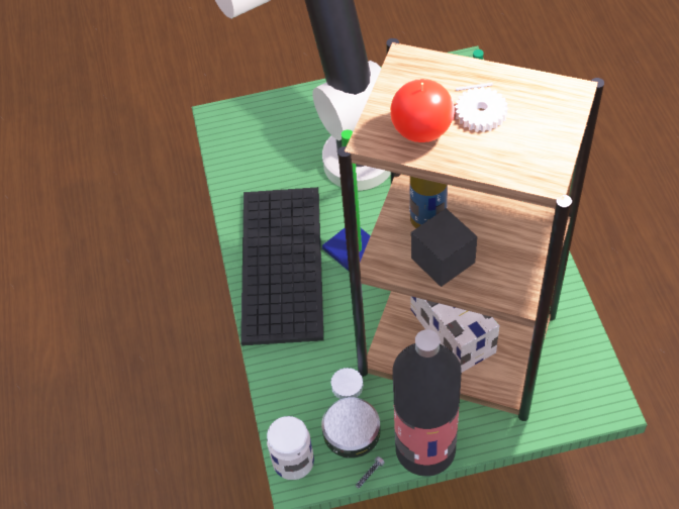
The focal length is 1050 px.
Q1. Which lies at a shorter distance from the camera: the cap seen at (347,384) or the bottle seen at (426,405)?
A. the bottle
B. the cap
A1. A

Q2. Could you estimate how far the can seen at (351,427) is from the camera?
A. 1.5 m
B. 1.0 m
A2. A

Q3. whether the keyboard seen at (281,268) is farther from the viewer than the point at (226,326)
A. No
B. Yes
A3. A

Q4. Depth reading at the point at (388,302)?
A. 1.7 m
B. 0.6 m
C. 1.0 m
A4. A

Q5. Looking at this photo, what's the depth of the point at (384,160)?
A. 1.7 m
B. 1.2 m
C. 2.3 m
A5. B

